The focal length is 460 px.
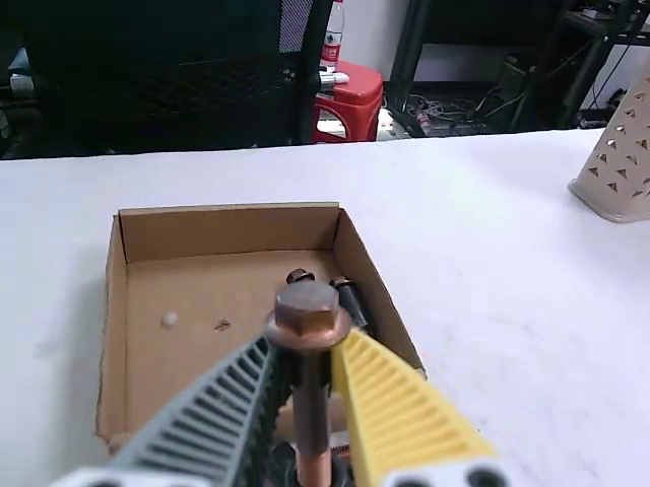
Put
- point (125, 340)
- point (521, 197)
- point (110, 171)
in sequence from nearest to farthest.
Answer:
point (125, 340)
point (110, 171)
point (521, 197)

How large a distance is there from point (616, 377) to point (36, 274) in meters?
0.413

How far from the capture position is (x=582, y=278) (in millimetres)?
431

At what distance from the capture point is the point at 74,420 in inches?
9.40

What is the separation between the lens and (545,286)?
41.4cm

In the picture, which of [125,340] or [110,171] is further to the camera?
[110,171]

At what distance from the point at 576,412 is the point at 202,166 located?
0.356 meters

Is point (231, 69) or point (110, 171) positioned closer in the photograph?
point (110, 171)

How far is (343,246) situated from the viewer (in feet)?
1.110

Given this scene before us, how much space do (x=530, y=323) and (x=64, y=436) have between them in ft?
1.089

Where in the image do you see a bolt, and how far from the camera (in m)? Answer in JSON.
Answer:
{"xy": [307, 309], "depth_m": 0.110}

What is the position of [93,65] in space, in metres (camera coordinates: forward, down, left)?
(0.622, -0.243, 0.312)

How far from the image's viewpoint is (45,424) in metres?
0.233

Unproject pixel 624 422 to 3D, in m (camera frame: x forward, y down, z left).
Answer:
(0.309, 0.120, -0.202)

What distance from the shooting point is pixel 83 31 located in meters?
0.593

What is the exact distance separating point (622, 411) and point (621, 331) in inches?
3.37

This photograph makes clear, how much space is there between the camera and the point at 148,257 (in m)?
0.316

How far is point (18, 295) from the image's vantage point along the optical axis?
28.4cm
